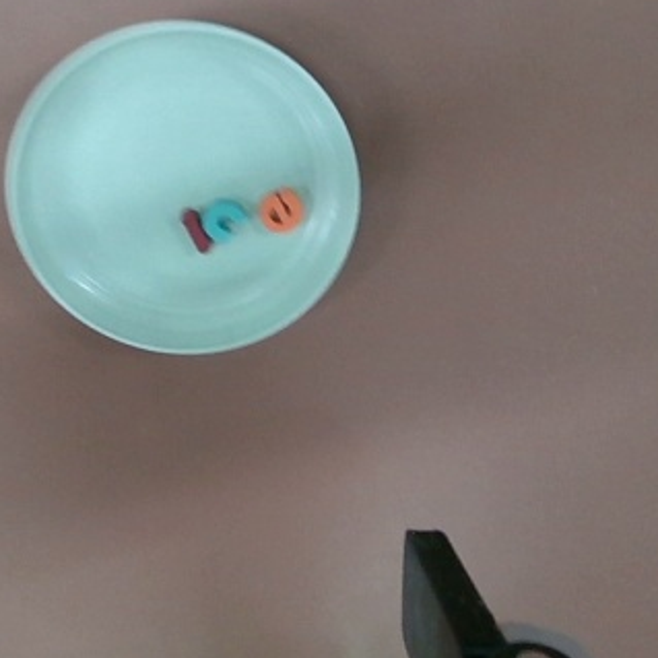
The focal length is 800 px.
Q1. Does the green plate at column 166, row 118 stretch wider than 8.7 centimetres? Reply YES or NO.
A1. YES

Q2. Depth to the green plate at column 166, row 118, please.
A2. ~45.4 centimetres

